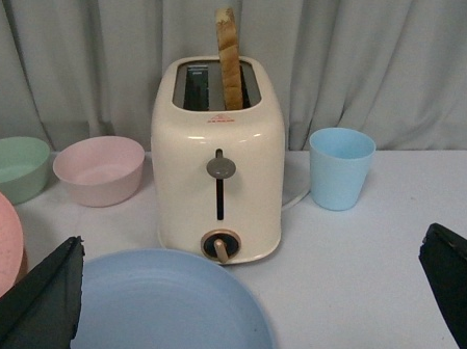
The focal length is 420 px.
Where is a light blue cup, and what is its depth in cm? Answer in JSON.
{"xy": [340, 166], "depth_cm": 46.9}
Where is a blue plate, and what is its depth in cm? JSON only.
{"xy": [164, 322], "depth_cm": 37.2}
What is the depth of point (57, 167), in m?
0.536
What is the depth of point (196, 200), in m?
0.385
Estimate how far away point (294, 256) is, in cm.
44.7
